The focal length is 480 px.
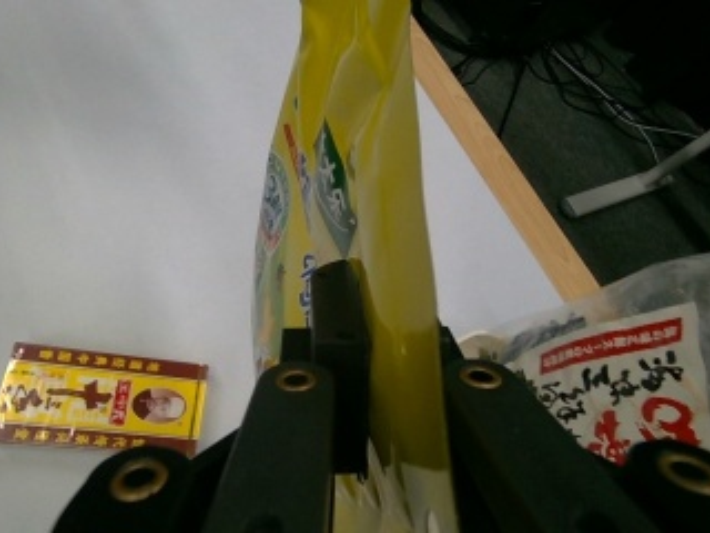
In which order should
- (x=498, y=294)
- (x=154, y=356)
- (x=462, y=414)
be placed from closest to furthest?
(x=462, y=414) → (x=154, y=356) → (x=498, y=294)

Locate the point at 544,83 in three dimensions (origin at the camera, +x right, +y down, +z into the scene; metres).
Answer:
(0.674, -0.655, 1.772)

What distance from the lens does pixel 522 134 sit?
1.619 m

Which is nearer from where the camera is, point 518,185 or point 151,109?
point 151,109

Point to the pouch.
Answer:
(371, 212)

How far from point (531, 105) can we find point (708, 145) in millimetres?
518

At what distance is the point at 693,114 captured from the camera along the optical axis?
75.07 inches

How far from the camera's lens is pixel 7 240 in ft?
1.066

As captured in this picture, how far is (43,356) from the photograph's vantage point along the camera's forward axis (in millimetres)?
284

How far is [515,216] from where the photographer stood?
0.513 m

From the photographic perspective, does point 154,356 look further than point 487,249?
No

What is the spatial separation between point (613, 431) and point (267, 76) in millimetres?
408

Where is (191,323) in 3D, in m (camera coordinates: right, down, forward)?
(-0.120, 0.042, 0.347)

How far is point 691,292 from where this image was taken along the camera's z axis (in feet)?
0.750

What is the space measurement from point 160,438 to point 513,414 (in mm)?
278

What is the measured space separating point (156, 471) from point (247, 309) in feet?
1.039

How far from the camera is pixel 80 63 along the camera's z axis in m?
0.403

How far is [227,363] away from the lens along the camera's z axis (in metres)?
0.344
